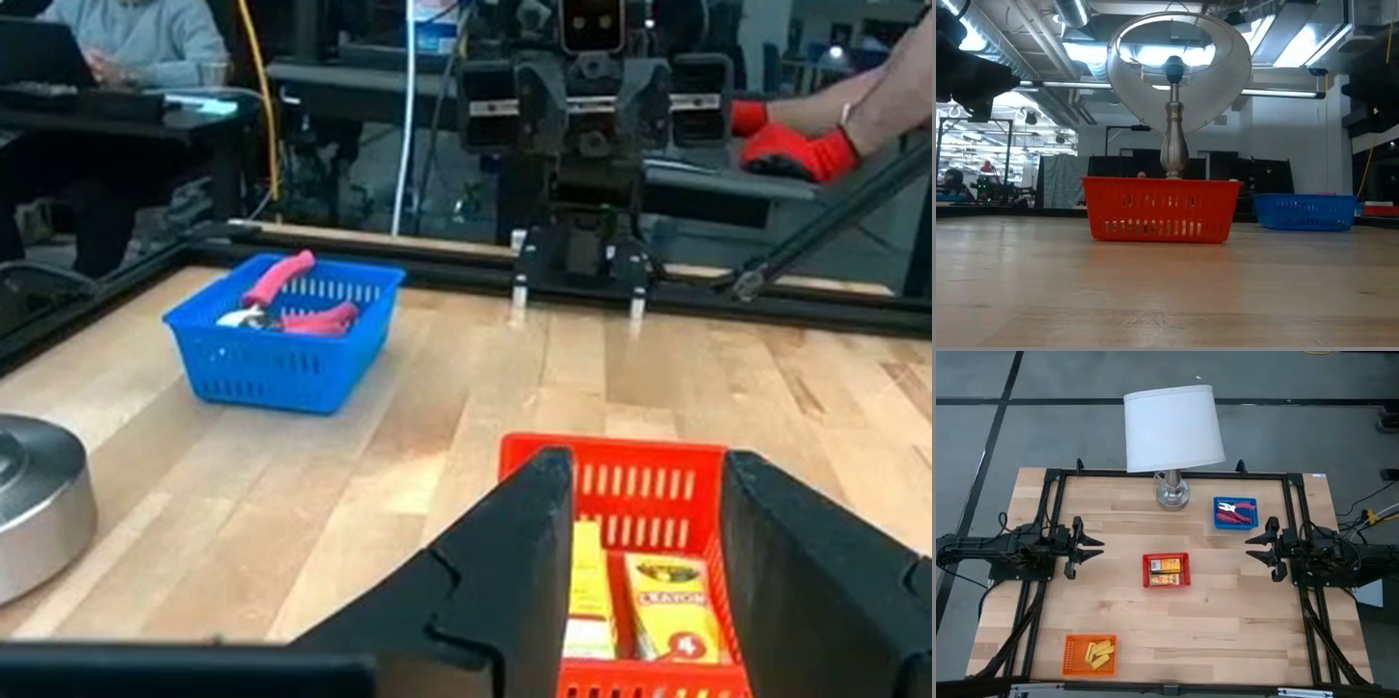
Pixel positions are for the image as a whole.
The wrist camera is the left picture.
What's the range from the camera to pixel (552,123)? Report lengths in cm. Somewhere near 55.4 cm.
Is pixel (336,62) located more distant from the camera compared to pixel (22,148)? No
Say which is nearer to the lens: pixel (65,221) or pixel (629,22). Pixel (629,22), by the look of it.
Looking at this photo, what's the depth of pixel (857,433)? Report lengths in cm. 54.9 cm, roughly.
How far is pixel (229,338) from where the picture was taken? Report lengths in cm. Somewhere near 51.6 cm.
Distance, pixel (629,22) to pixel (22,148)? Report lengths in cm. It's about 219.6 cm.
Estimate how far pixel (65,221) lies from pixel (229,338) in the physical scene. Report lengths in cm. Around 218.5 cm, point to point.
